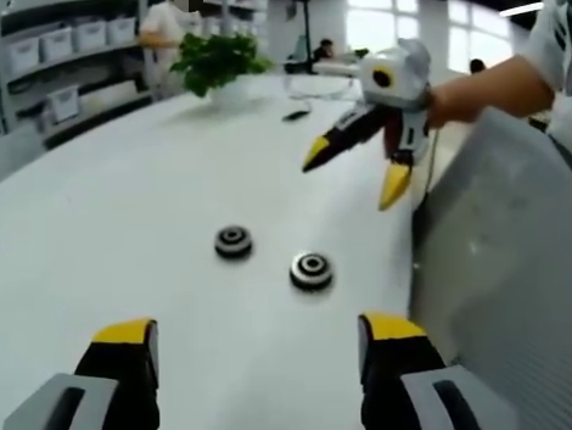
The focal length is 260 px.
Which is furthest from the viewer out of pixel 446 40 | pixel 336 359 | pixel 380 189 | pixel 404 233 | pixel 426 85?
pixel 446 40

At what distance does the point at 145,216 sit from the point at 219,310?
210 mm

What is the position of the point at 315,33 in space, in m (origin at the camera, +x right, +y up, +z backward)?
(0.659, 3.340, -3.960)

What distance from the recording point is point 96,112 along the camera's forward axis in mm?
1785

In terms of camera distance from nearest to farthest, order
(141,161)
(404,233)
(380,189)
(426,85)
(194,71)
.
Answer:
(426,85)
(404,233)
(380,189)
(141,161)
(194,71)

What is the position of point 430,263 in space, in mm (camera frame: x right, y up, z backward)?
(194, -66, -305)

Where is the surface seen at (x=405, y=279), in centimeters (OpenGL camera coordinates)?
(13.2, -7.1, -25.7)

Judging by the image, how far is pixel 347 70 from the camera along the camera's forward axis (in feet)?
8.669

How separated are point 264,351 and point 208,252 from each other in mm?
140

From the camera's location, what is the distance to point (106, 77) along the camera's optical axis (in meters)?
1.973

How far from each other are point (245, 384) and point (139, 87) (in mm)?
2958

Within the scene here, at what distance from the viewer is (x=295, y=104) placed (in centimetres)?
91.2

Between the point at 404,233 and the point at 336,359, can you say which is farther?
the point at 404,233

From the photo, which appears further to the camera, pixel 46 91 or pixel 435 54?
pixel 435 54

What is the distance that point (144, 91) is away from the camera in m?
2.104

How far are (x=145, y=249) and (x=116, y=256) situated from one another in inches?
1.67

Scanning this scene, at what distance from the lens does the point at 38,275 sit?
0.753ft

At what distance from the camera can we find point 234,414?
14.9cm

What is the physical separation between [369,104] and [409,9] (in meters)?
4.987

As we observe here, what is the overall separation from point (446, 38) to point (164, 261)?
5263 mm

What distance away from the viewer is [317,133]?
2.049 feet

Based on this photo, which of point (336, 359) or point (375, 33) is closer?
point (336, 359)

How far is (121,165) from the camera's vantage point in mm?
513
